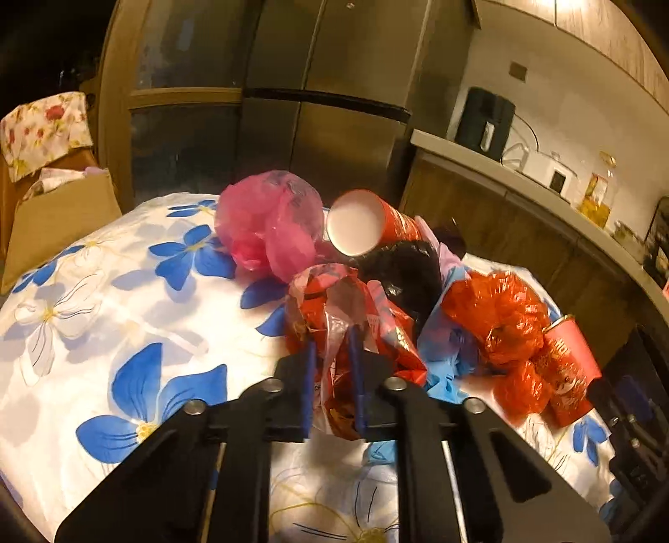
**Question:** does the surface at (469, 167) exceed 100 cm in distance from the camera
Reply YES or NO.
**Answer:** NO.

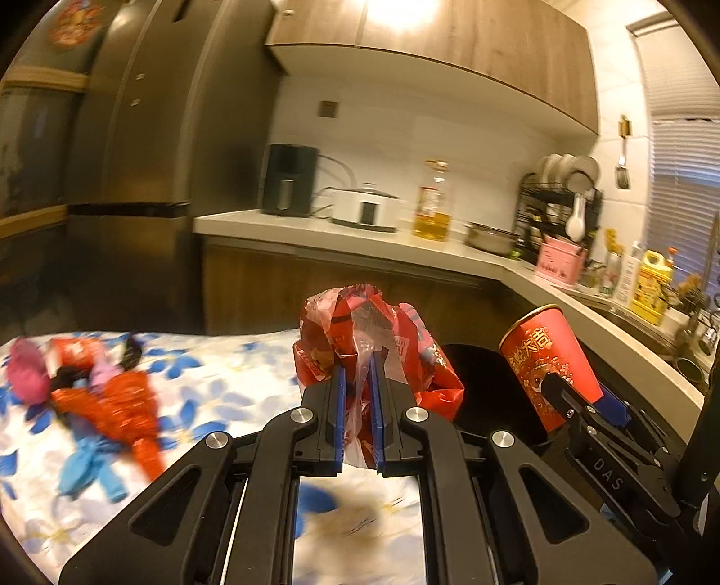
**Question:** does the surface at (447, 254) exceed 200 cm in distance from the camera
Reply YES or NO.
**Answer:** NO.

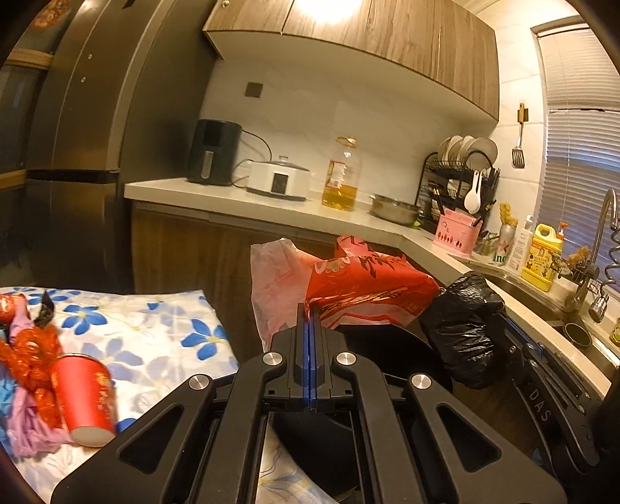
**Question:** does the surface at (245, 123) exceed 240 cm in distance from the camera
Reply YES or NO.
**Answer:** NO.

